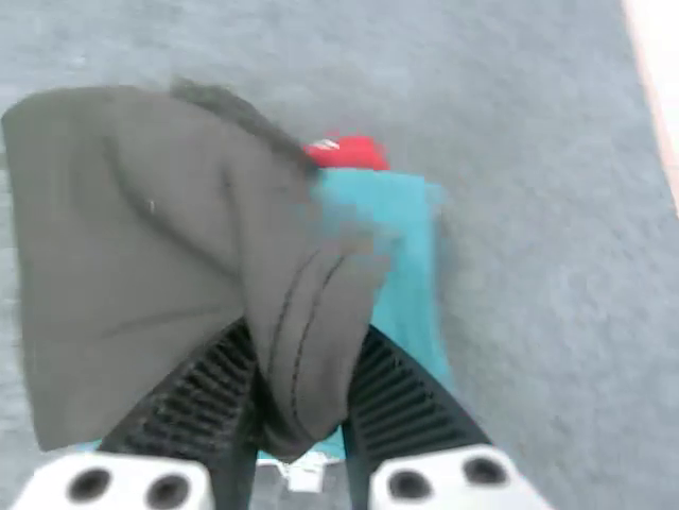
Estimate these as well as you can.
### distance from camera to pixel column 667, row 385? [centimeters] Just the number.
31.2

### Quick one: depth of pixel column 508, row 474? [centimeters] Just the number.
7.5

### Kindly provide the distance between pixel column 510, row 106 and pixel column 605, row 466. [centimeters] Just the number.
23.3

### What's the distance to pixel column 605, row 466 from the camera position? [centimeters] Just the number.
29.7

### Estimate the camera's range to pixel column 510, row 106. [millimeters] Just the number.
317

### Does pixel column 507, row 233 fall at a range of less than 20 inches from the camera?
yes

